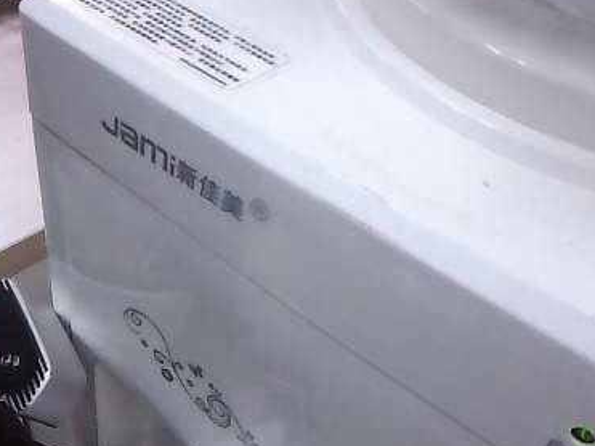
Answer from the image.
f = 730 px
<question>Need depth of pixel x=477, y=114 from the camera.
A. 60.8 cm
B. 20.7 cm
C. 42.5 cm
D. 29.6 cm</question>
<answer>B</answer>
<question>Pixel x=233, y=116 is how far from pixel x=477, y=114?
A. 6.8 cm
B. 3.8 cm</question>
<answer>A</answer>
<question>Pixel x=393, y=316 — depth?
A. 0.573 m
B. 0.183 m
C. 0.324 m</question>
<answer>B</answer>
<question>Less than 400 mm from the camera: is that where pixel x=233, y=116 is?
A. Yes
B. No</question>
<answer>A</answer>
